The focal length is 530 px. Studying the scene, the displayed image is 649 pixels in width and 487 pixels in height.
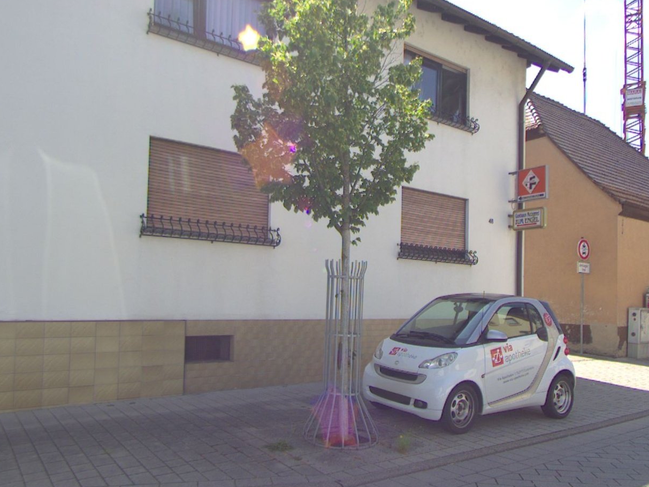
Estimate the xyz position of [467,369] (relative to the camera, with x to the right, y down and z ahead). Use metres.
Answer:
(1.64, 1.38, 5.97)

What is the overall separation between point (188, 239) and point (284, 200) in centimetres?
257

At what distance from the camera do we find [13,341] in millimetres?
6284

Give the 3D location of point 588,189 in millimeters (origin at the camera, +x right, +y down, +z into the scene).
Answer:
(7905, -1544, 15911)

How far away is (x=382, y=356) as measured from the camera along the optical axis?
6.42m

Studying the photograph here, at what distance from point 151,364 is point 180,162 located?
111 inches

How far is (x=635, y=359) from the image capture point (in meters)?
13.5

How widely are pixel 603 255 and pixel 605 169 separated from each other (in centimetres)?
374

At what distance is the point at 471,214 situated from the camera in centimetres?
1149

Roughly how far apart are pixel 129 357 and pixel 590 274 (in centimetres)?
1359

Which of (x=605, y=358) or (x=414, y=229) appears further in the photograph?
(x=605, y=358)

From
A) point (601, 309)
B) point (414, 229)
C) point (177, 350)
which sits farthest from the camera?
point (601, 309)

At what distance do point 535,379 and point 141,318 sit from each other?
17.3ft

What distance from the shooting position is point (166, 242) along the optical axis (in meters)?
7.51

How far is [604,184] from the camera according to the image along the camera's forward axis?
15666mm

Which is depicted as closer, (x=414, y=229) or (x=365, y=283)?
(x=365, y=283)

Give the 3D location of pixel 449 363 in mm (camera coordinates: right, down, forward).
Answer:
(1400, 1297, 5856)

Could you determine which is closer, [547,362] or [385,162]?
[385,162]

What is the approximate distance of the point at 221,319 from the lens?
7883mm

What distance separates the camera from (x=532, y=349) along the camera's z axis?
6.68m

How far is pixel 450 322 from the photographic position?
779cm

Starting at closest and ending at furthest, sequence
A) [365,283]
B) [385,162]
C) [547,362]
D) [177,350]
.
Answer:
[385,162] < [547,362] < [177,350] < [365,283]

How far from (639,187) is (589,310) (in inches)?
214
